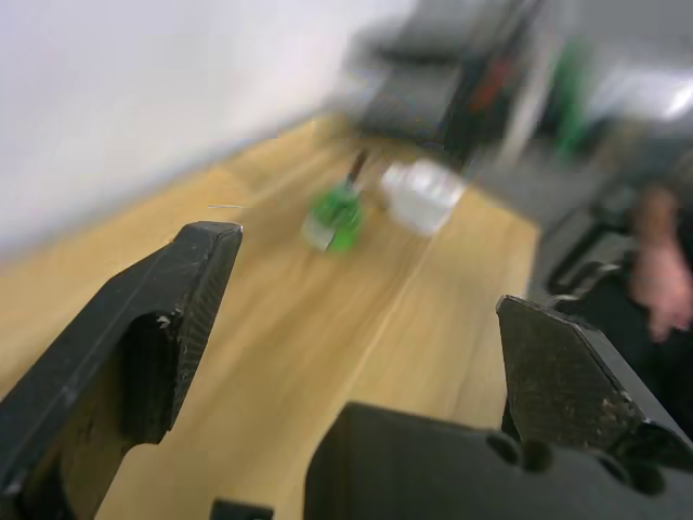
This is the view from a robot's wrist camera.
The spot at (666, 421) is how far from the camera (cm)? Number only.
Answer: 6.6
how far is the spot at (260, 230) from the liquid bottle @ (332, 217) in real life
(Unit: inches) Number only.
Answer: 2.6
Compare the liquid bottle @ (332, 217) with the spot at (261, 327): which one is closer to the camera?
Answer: spot at (261, 327)
